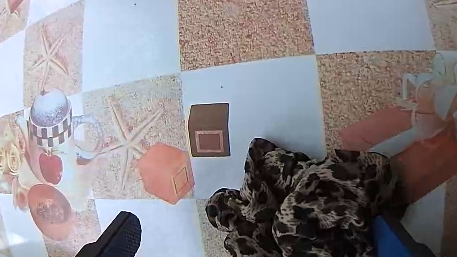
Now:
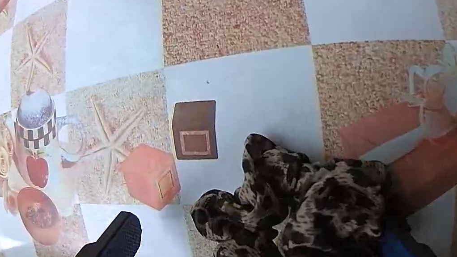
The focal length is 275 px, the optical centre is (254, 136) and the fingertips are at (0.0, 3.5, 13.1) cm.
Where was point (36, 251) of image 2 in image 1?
[46, 247]
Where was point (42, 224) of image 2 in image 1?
[53, 220]
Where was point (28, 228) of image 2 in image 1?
[39, 224]
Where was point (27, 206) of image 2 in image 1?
[39, 202]
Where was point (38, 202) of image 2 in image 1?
[50, 198]
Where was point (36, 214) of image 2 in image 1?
[48, 210]
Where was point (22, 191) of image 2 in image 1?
[33, 187]
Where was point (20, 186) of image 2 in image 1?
[32, 182]
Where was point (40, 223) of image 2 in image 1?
[51, 219]
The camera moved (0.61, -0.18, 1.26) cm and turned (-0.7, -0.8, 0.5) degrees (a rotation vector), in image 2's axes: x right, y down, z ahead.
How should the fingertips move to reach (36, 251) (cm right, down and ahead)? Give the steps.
Match in image 1: (46, 247)
Lens distortion: too large to triangulate
Estimated depth ≈ 14.1 cm
Right of the camera ≈ -16.0 cm
Down from the camera ≈ 8.5 cm
Offset = (right, down, depth) - fingertips = (-16.0, 8.5, 14.1) - (0.0, 3.5, 13.1) = (-16.0, 5.0, 1.0) cm
Between the fingers? no
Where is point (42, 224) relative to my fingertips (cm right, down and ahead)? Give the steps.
Match in image 1: (53, 220)
Lens distortion: too large to triangulate
Estimated depth ≈ 13.7 cm
Right of the camera ≈ -14.3 cm
Down from the camera ≈ 5.9 cm
Offset = (right, down, depth) - fingertips = (-14.3, 5.9, 13.7) - (0.0, 3.5, 13.1) = (-14.3, 2.4, 0.6) cm
Between the fingers? no
